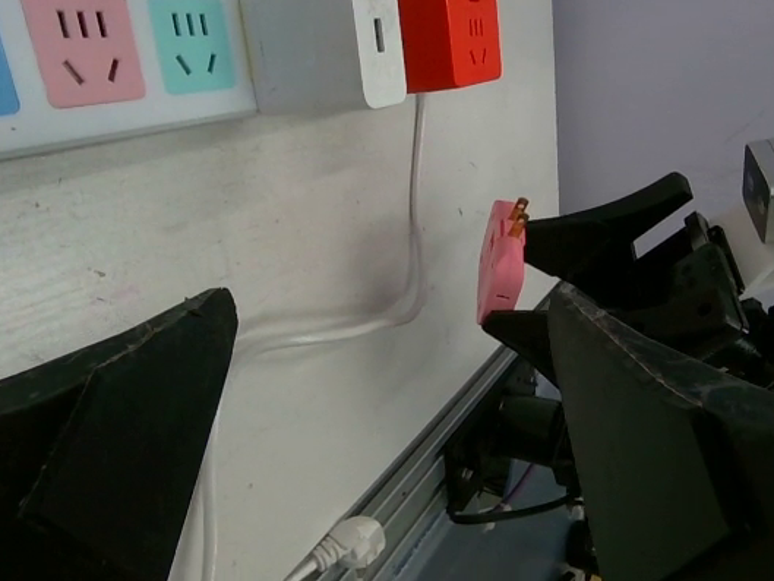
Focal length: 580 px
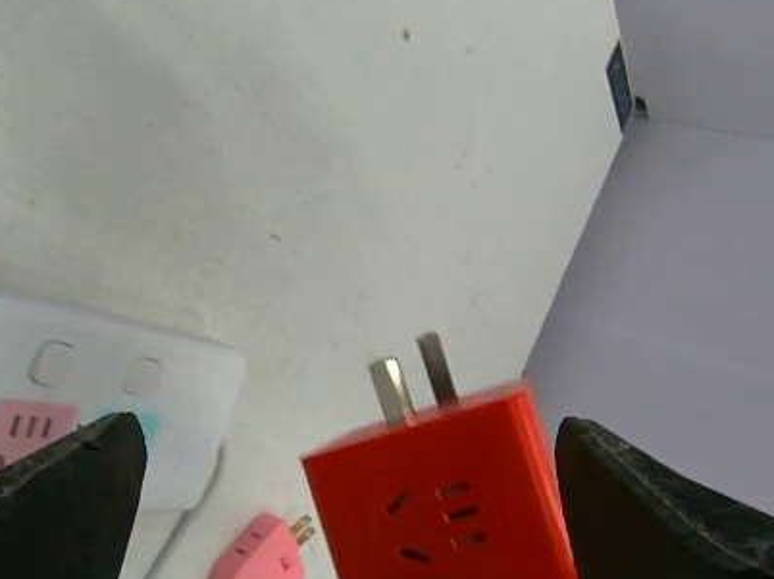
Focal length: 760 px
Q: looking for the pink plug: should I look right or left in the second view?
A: left
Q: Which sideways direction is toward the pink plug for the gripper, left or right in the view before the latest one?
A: right
